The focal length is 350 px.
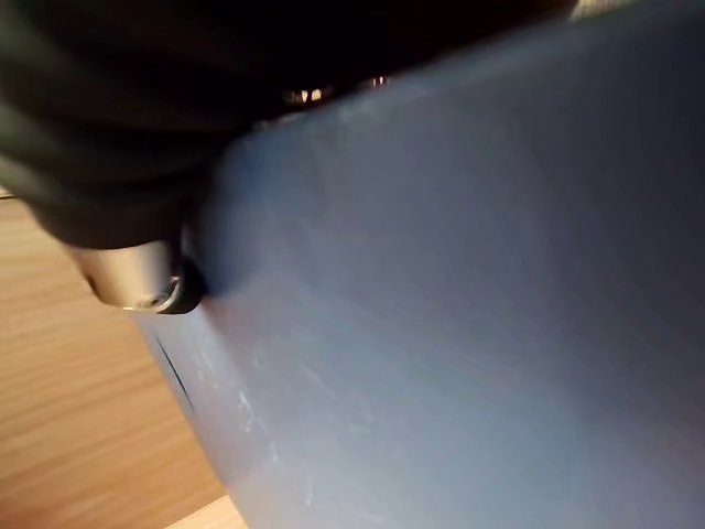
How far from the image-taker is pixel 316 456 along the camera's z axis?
0.09 metres

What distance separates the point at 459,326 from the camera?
0.149 feet

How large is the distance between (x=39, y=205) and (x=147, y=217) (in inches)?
0.68

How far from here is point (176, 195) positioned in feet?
0.23

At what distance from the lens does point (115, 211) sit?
0.07m

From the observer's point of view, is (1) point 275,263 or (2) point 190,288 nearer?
(1) point 275,263

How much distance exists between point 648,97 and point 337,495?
9.4 cm

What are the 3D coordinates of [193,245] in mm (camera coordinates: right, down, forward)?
(-37, -9, 89)

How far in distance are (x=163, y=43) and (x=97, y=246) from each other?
0.05 m

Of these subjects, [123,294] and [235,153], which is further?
[123,294]

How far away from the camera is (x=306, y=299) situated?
0.216 ft

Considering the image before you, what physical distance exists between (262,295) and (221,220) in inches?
0.73

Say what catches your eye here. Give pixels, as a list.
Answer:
- blue folder [474,310]

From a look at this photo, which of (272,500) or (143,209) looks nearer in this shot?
(143,209)

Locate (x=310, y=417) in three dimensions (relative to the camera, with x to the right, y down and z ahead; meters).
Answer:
(-0.006, 0.032, 0.083)

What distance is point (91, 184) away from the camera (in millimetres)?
60

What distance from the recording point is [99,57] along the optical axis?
0.04 m

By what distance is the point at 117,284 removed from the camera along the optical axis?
0.08m
